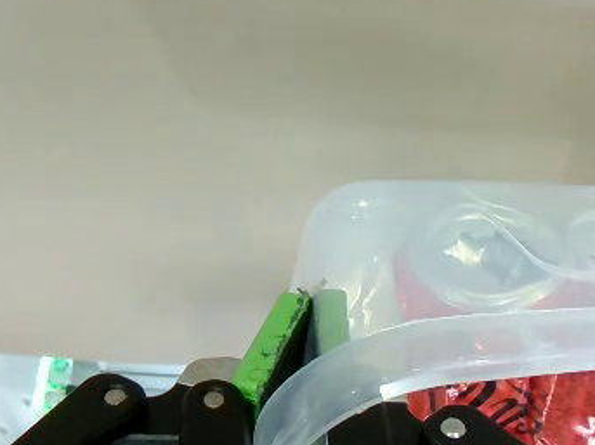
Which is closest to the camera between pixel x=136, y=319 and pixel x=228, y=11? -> pixel x=228, y=11
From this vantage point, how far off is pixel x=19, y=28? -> about 28.4 cm
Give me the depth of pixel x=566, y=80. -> about 33.4 cm
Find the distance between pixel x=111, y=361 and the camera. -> about 44.9 cm
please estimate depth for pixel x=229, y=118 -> about 33.0 cm
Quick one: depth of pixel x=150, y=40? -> about 29.7 cm
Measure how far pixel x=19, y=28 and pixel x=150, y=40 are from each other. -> about 6.8 cm
